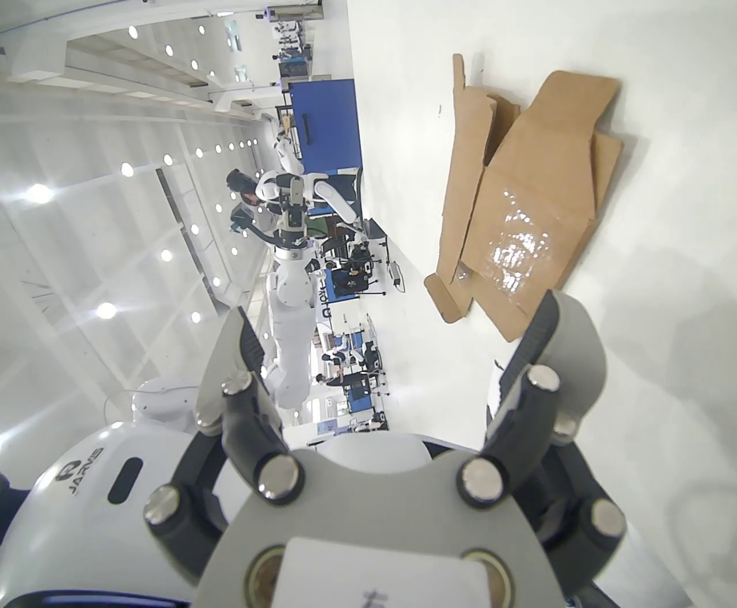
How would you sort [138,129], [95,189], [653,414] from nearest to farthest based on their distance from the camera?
[653,414] → [95,189] → [138,129]

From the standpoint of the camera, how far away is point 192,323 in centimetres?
527.3

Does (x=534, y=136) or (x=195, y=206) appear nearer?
(x=534, y=136)

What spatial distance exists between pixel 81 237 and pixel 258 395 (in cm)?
549.9

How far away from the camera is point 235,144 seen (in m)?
5.99

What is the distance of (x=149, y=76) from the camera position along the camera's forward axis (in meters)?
4.58

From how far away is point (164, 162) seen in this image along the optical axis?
494.5cm

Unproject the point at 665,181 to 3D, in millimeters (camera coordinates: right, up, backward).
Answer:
(113, 42, -104)

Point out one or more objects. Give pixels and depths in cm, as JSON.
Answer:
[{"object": "carton", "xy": [517, 212], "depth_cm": 18.0}]

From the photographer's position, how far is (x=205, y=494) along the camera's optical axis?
0.07 metres

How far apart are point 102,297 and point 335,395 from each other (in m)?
4.38

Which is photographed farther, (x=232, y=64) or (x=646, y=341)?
(x=232, y=64)

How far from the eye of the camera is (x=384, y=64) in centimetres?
40.4

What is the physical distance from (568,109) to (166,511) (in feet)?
0.70

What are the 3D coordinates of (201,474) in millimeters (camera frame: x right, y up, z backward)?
(-47, -49, -68)

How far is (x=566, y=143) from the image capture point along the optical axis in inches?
5.41

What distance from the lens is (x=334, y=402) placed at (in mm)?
5851

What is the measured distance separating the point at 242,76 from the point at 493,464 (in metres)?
7.39
